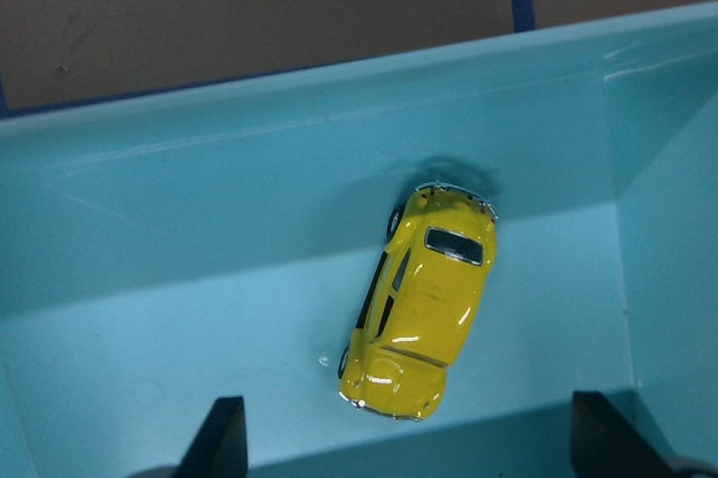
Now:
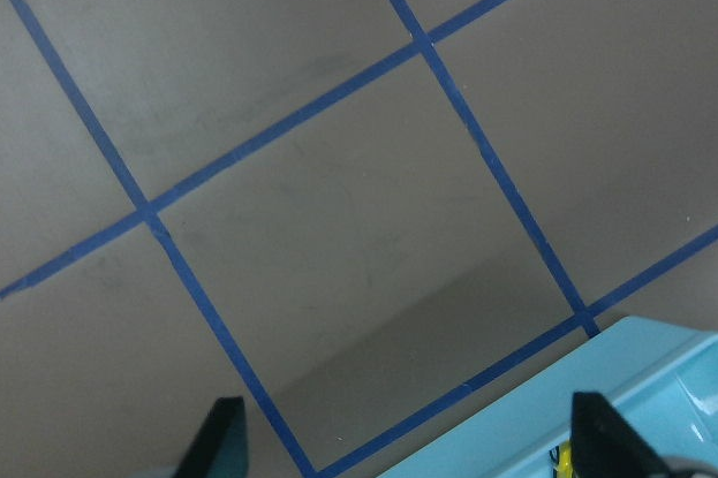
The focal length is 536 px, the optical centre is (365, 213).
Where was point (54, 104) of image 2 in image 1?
out of view
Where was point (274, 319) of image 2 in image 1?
out of view
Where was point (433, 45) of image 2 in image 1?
out of view
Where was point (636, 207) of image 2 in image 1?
out of view
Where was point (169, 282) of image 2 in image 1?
out of view
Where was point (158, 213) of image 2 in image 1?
out of view
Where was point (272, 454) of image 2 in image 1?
out of view
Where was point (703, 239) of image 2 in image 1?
out of view
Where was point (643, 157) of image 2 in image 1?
out of view
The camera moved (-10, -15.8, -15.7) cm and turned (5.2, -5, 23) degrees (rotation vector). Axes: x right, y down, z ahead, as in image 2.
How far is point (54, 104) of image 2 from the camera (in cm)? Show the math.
Same point in image 1: out of view, so can't triangulate
Estimated depth ≈ 39.5 cm
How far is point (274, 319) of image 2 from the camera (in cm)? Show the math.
Same point in image 1: out of view, so can't triangulate
Estimated depth ≈ 40.2 cm
